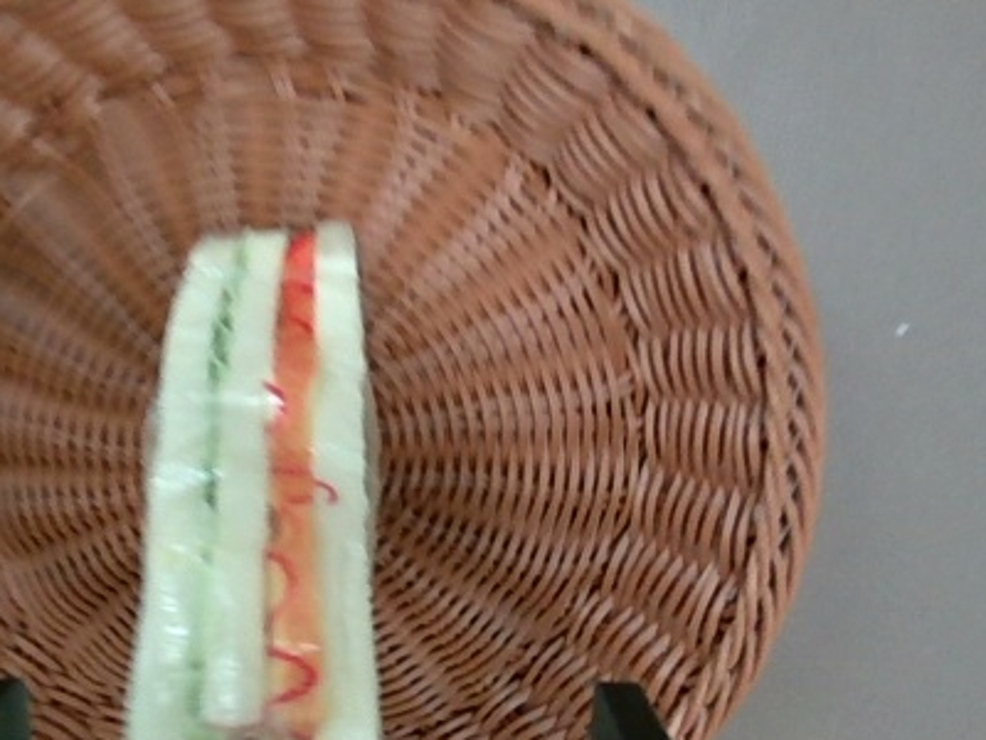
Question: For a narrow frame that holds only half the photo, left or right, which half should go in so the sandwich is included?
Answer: Left

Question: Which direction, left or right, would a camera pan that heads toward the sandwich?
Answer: Left

